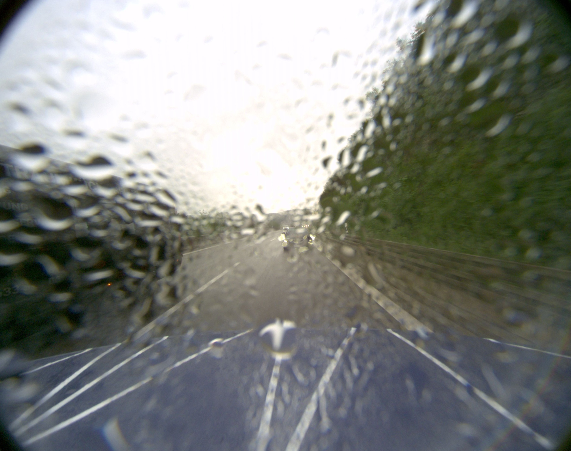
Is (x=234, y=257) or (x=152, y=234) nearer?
(x=152, y=234)

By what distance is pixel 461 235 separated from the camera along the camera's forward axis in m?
5.91

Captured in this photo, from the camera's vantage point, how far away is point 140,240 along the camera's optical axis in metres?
4.20

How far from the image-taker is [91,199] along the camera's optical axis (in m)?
3.24

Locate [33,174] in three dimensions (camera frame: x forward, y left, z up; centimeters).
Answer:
(255, 321, 67)

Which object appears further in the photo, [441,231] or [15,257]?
[441,231]

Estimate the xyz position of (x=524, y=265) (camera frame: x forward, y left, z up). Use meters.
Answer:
(4.05, -4.80, -0.77)

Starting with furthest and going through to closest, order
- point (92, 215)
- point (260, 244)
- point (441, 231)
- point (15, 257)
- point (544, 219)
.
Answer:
1. point (260, 244)
2. point (441, 231)
3. point (544, 219)
4. point (92, 215)
5. point (15, 257)

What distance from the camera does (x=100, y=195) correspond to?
11.3ft

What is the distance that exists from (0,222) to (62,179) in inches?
36.4

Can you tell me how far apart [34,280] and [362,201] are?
1634cm

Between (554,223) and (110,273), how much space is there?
8.03 metres

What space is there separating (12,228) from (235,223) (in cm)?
4566

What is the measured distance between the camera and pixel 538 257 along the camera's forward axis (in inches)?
157

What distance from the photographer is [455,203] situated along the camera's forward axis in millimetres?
6815

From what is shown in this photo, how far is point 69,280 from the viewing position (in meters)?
2.84

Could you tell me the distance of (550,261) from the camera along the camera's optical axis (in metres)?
3.74

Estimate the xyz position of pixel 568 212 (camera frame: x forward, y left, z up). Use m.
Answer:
(3.56, -5.00, 0.27)

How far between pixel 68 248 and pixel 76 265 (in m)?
0.28

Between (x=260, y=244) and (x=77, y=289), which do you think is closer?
(x=77, y=289)

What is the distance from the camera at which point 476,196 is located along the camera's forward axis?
6143 mm

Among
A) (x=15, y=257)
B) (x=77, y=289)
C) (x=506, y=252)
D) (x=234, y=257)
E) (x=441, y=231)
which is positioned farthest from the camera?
(x=234, y=257)

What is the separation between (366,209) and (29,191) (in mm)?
15410
